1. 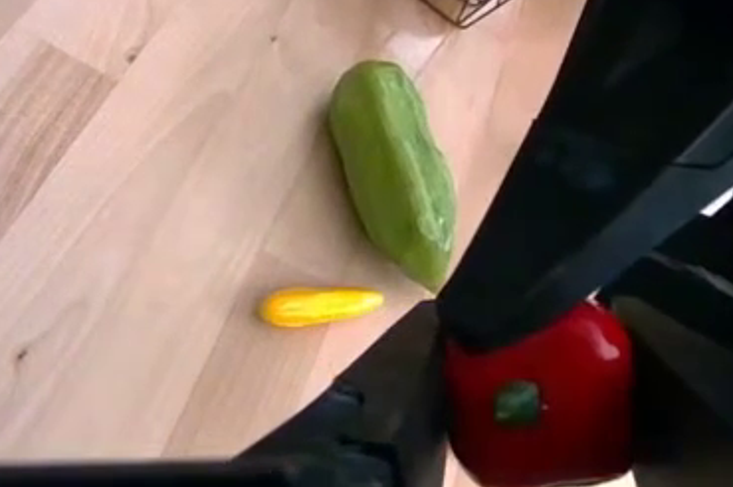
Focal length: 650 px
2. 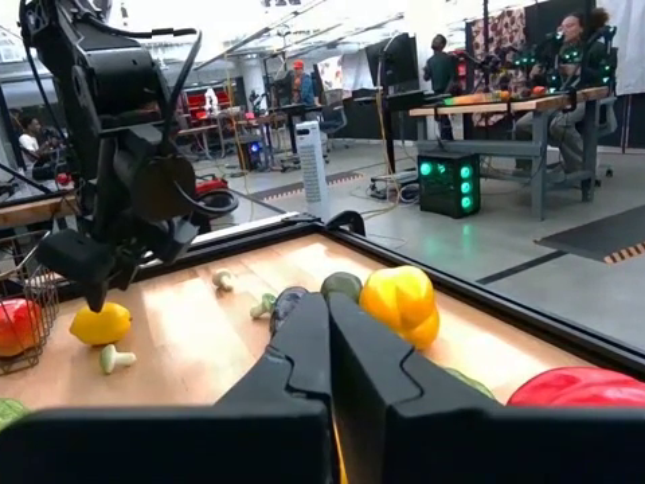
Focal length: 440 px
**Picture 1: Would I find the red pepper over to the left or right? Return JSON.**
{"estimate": "right"}

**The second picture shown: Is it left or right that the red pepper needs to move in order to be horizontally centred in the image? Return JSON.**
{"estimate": "left"}

